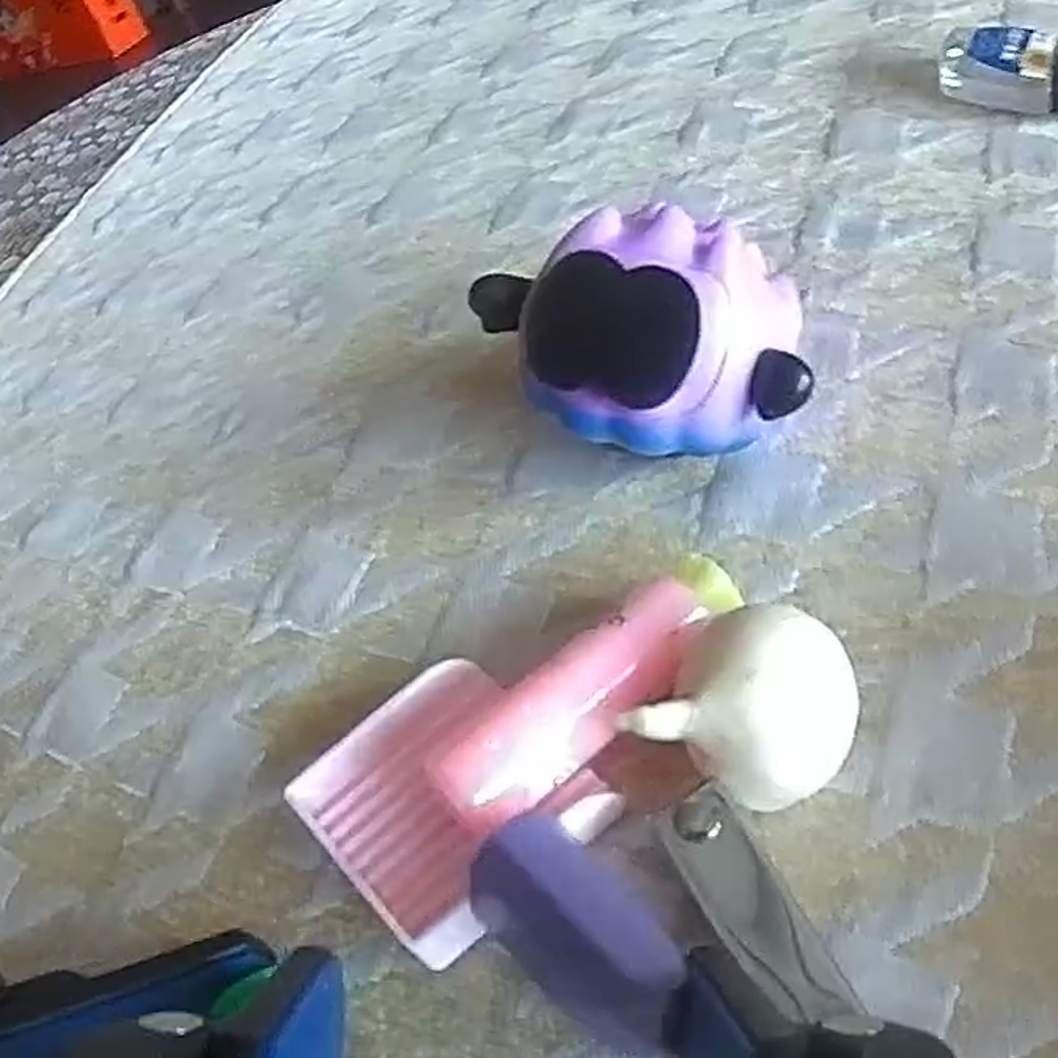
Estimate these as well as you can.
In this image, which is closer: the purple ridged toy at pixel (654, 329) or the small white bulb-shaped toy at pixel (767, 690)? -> the small white bulb-shaped toy
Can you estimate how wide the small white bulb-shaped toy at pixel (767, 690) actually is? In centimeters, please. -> 2.9 centimeters
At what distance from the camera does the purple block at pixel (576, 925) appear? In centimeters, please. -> 13.9 centimeters
